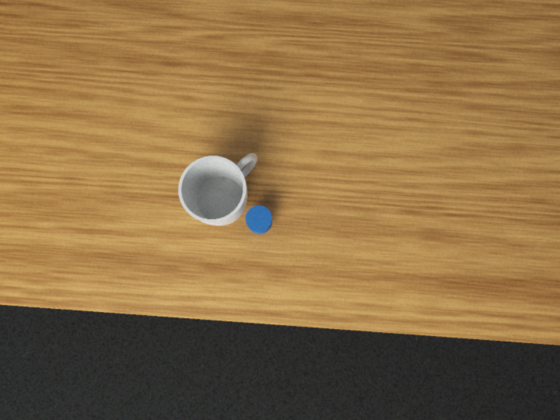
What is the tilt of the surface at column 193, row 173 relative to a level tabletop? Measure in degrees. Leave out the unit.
88
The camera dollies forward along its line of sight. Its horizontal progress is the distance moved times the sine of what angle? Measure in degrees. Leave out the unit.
8
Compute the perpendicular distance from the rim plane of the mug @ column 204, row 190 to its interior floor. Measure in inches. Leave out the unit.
3.4
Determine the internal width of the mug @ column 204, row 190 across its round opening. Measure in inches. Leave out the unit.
3.3
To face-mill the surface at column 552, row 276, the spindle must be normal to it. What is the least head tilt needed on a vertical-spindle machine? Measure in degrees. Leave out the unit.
0
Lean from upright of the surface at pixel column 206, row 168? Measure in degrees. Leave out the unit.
3
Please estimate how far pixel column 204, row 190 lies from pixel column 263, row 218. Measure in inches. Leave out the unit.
4.4
